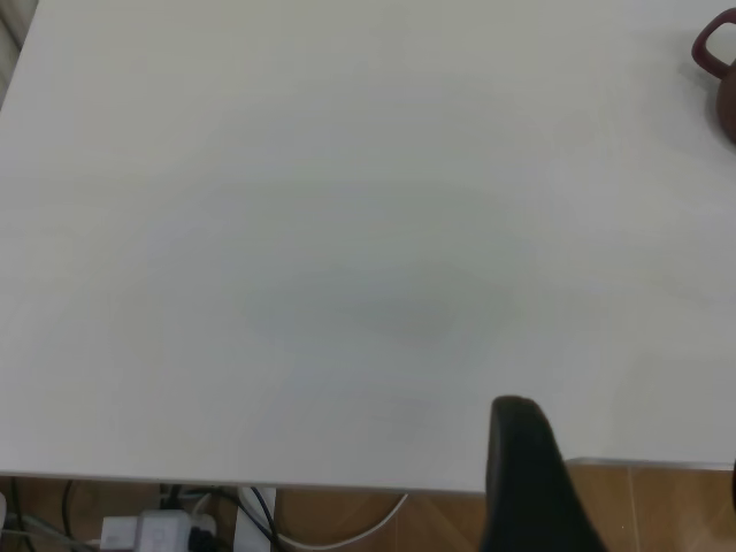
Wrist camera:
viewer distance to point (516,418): 11.3 centimetres
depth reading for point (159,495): 121.5 centimetres
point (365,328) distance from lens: 49.6 centimetres
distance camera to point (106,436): 46.3 centimetres
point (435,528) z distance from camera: 118.8 centimetres
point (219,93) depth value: 58.1 centimetres
